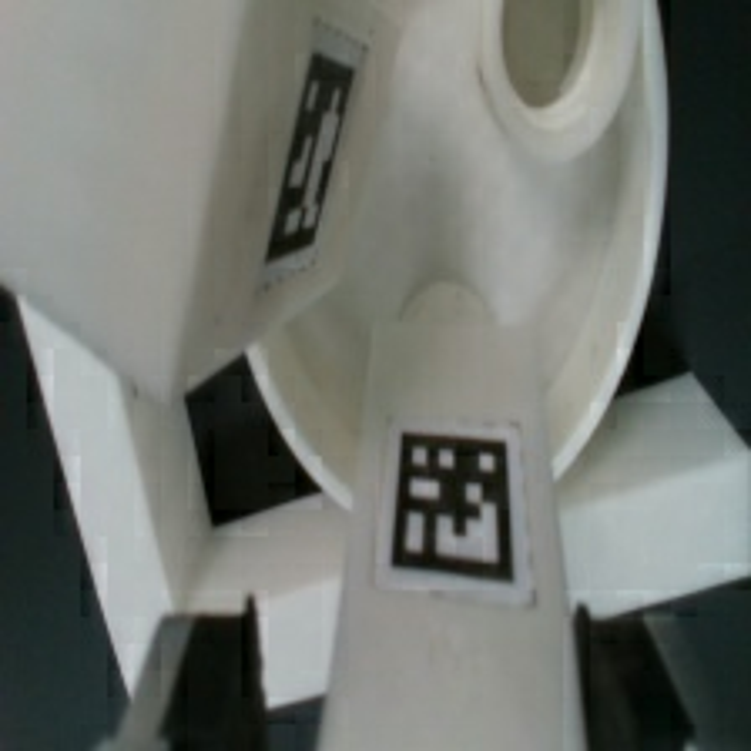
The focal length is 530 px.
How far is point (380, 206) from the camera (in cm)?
14.0
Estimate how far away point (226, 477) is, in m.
0.169
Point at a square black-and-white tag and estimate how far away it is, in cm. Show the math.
Pixel: (450, 501)
Edge pixels: (383, 512), (524, 512)
Size in the image = 524 - 383 = 141 px
Real size ≈ 2.5 cm
Depth = focal length * real size / size in the image = 530 * 2.5 / 141 = 9.4 cm
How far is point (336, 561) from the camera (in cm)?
14.4
